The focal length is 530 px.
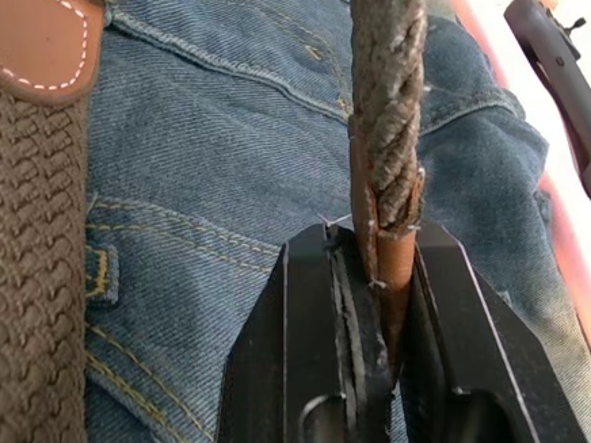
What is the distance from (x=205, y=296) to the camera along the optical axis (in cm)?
12.5

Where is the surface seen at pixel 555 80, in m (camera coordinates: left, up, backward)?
(-0.214, 0.116, -0.431)

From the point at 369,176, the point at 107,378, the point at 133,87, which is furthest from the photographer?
the point at 133,87

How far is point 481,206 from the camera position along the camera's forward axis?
24.0cm

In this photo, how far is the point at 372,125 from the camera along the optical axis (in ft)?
0.211

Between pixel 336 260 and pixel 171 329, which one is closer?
pixel 336 260

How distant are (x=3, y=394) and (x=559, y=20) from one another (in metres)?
0.576

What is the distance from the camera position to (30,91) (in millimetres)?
109

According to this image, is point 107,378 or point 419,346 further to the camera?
point 107,378

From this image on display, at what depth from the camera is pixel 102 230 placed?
0.119 m

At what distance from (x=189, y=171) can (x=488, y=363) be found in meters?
0.101

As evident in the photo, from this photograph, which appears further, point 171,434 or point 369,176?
point 171,434

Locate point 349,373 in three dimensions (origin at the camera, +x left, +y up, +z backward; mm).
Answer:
(-6, -18, -63)

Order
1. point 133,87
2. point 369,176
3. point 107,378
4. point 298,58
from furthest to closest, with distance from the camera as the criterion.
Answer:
1. point 298,58
2. point 133,87
3. point 107,378
4. point 369,176

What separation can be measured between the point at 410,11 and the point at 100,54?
10.1 cm

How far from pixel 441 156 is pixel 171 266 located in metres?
0.170

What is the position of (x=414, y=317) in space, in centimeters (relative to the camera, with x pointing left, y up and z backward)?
(-1.5, -1.3, -6.9)

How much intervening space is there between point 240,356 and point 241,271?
0.075m

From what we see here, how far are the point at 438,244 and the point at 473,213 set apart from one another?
179 millimetres

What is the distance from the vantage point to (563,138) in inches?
15.87

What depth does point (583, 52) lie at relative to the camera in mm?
497

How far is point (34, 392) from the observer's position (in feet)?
0.288

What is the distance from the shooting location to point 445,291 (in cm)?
6.7
